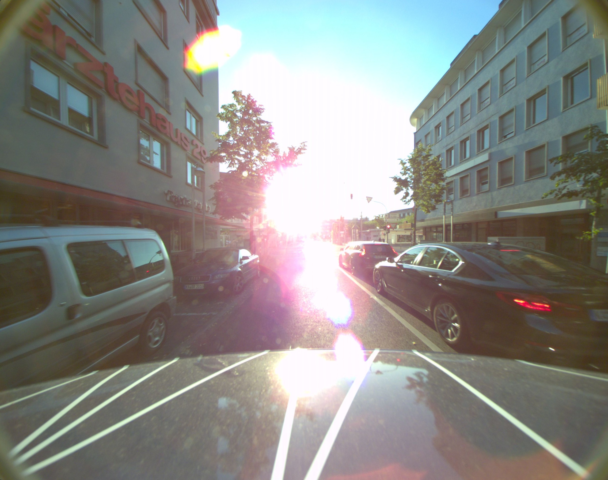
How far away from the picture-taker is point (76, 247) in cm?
216

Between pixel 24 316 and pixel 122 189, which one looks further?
pixel 122 189

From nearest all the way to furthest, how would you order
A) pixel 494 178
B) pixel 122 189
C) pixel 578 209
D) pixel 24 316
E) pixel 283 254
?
pixel 24 316, pixel 122 189, pixel 578 209, pixel 494 178, pixel 283 254

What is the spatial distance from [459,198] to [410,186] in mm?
4700

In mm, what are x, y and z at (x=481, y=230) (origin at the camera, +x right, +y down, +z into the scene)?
(13372, -913, 16198)

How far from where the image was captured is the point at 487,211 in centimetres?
1547

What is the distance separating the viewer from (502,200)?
14257mm

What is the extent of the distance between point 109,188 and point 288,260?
1180 cm

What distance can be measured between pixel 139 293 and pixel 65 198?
4.14 metres

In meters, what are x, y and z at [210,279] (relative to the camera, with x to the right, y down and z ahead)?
(-2.43, 0.94, 5.50)

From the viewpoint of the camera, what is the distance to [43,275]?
5.87 ft

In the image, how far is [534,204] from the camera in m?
12.2

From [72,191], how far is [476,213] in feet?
73.2

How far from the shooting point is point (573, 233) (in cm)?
1284

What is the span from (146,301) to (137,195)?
7.69 meters

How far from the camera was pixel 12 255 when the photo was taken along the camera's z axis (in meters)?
1.67

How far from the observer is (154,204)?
9.34 metres

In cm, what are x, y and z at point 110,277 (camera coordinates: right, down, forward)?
(-219, 39, 239)

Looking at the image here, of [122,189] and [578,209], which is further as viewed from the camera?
[578,209]

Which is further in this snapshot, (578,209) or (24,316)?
(578,209)

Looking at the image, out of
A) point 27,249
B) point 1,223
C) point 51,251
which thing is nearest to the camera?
point 27,249

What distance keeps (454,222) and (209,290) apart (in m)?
17.9

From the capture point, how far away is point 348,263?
9.74 m
